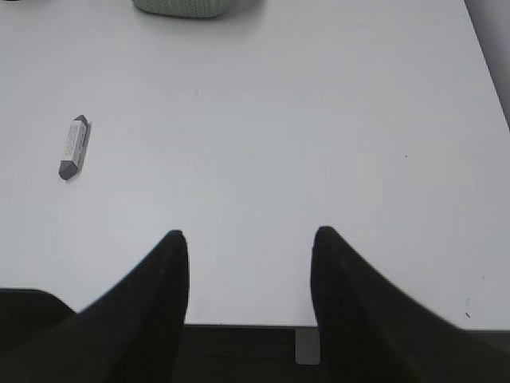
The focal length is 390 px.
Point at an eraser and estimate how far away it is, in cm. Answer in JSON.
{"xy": [72, 163], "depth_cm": 35.4}
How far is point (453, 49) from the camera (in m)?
0.45
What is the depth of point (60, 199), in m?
0.35
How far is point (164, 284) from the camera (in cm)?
8.9
